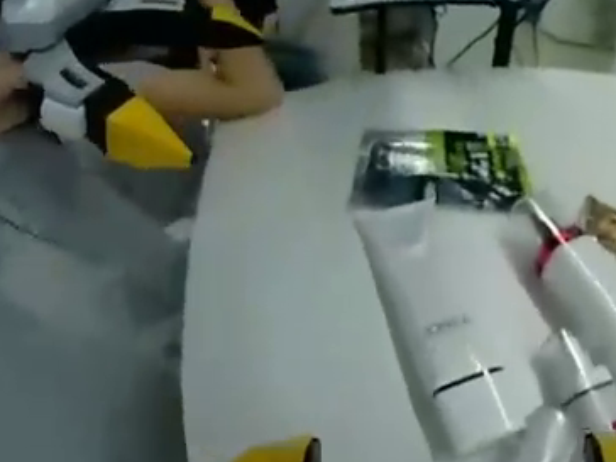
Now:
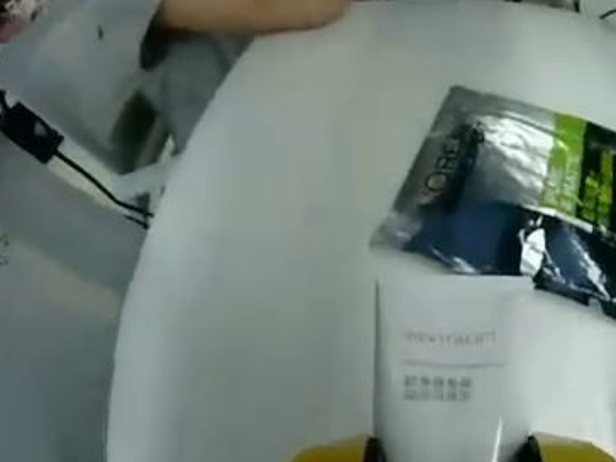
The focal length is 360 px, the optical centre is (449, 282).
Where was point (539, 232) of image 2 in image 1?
[431, 183]
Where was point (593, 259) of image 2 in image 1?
[463, 188]
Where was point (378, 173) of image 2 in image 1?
[339, 177]
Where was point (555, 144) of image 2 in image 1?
[428, 145]
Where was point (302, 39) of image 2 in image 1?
[257, 119]
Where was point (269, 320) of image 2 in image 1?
[300, 251]
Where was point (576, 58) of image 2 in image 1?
[434, 98]
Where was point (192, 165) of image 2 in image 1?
[212, 197]
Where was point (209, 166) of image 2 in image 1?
[227, 195]
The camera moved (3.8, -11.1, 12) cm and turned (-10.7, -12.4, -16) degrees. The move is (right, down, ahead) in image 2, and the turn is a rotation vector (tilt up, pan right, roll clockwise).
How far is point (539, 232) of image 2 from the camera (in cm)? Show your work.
In image 1: (431, 183)
Lens distortion: small
Without the rotation = (431, 183) rotated by (10.7, 12.4, 16) degrees = (551, 113)
Disparity in y = 113 - 232 = -119 px
Pixels from centre = 113 - 282 = -169 px
Depth = (focal length * move down - pixels from centre * move ahead) / disparity = (360 * (-11.1) - (-169) * 12) / (-119) = (-3996 - (-2028)) / (-119) = -1968 / (-119) = 16.5 cm
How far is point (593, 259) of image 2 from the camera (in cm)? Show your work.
In image 1: (463, 188)
Lens distortion: too large to triangulate
Estimated depth ≈ 15.5 cm
